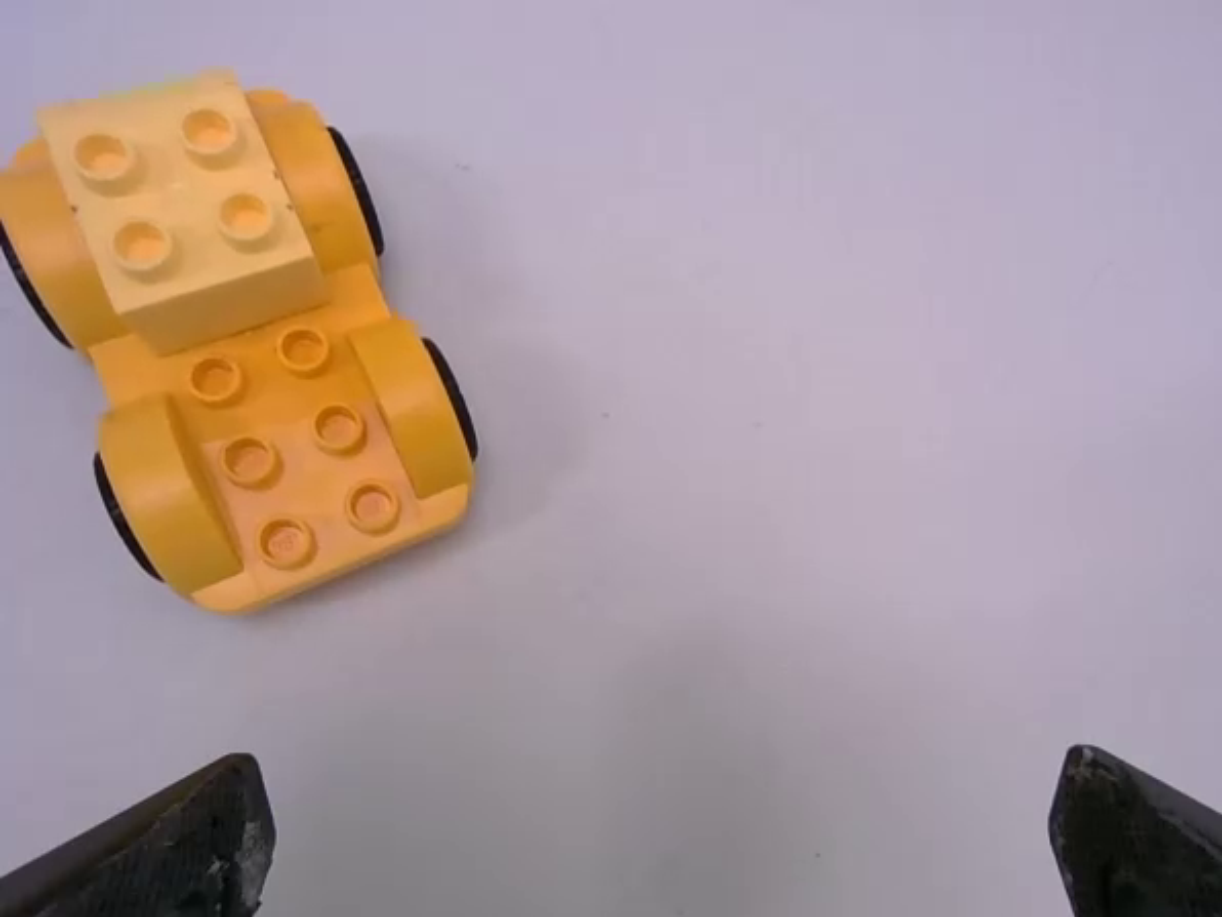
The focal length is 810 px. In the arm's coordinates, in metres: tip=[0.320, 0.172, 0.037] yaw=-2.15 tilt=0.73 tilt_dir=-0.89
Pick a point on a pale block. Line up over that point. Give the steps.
Pale block: at (191, 202)
Where the gripper would land: (570, 754)
Gap right in the image ≈ -0.070 m
Gap up in the image ≈ 0.091 m
Image right, in the arm's axes = (cos(yaw), sin(yaw)) = (cos(-2.15), sin(-2.15)) = (-0.547, -0.837)
Image up, in the arm's axes = (-sin(yaw), cos(yaw)) = (0.837, -0.547)
Move = gap right × image right + gap up × image up = -0.070 × (-0.547, -0.837) + 0.091 × (0.837, -0.547) = (0.114, 0.009) m
Target = tip + move = (0.320, 0.172) + (0.114, 0.009) = (0.434, 0.181) m
Distance to move = √(0.114² + 0.009²) = 0.114 m
Lined up already (within 0.02 m)? 0.114 ≥ 0.02, so no
